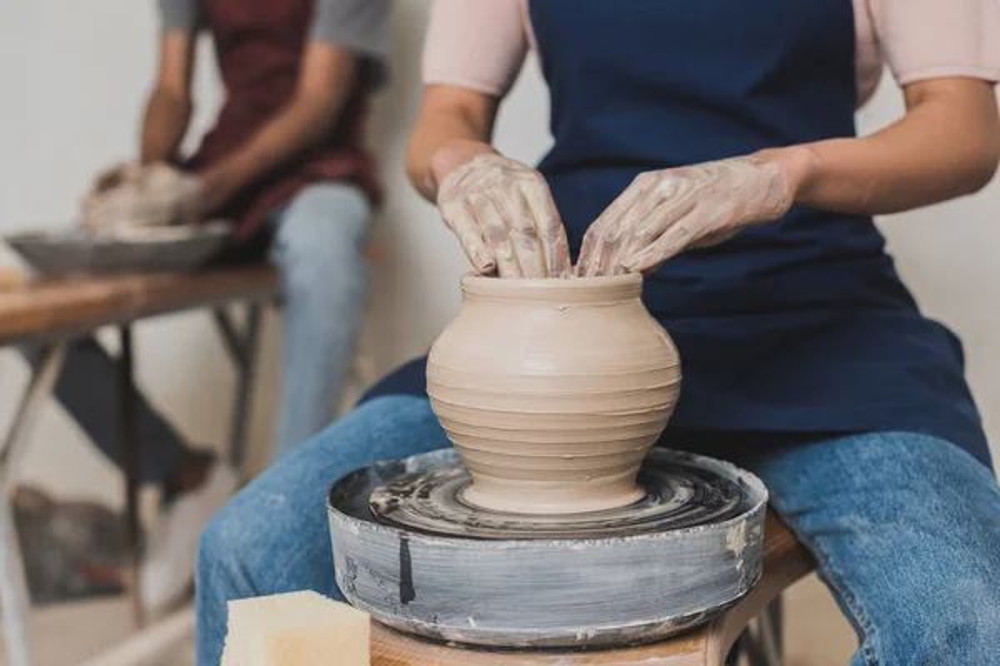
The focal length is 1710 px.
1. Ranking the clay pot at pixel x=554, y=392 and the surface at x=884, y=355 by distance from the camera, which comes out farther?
The surface at x=884, y=355, it's more distant.
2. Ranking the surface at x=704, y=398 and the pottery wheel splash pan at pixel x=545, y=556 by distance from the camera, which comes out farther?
The surface at x=704, y=398, it's more distant.
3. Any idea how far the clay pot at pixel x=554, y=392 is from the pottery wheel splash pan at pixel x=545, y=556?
Approximately 0.5 ft.
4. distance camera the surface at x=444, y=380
Maybe 4.8 ft.
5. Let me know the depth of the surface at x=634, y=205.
Estimated at 4.9 ft.
